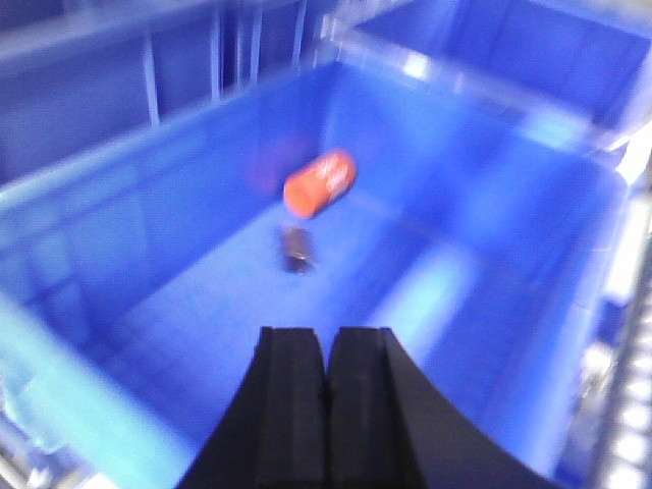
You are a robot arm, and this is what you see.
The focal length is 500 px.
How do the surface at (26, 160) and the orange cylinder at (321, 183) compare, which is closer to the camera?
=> the surface at (26, 160)
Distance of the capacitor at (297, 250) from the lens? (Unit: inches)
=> 20.4 in
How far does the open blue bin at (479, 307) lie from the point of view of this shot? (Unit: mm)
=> 511 mm
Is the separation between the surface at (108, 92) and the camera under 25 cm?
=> no
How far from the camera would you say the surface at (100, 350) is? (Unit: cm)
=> 41.3 cm
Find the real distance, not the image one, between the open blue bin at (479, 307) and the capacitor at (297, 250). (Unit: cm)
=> 19.1 cm
